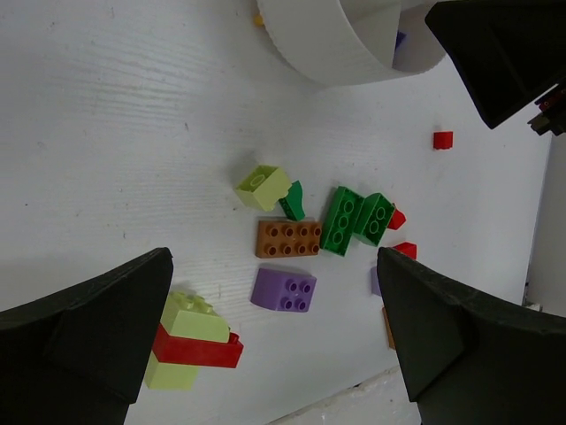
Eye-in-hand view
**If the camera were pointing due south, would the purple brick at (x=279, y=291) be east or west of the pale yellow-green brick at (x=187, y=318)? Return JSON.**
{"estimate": "west"}

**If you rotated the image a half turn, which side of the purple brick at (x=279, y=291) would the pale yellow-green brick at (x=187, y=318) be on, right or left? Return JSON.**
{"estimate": "right"}

